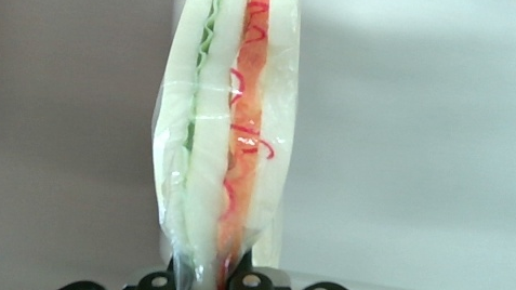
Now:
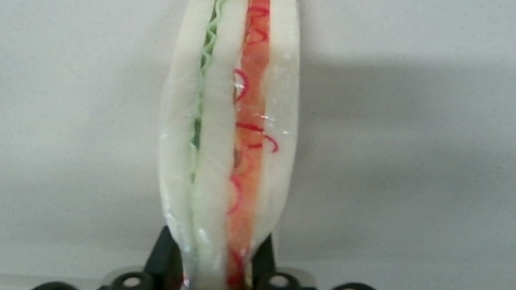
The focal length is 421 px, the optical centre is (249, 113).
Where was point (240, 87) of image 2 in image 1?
moved
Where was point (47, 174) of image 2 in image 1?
[287, 199]
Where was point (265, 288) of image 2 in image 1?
on the gripper
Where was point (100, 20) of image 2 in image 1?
[355, 102]
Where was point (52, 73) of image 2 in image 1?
[311, 133]
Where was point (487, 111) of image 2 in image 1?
out of view
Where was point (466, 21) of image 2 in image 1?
out of view
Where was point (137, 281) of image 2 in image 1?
on the gripper
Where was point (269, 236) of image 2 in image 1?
on the gripper
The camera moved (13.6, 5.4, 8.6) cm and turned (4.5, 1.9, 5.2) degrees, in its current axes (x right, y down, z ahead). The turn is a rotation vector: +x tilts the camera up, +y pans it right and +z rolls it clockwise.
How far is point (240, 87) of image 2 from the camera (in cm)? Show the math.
Same point in image 1: it moved, so can't triangulate
Estimated depth ≈ 14.5 cm
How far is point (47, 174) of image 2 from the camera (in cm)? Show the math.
Same point in image 1: (287, 199)
Lens distortion: small
Without the rotation = (287, 199) rotated by (-4.5, -1.9, -5.2) degrees = (283, 230)
Disparity in x = 283 - 47 = 236 px
Pixels from centre = 283 - 249 = 34 px
Depth = (focal length × move right - pixels from centre × move ahead) / disparity = (421 × 13.6 - 34 × 8.6) / 236 = (5725.6 - 292.4) / 236 = 5433.2 / 236 = 23.0 cm
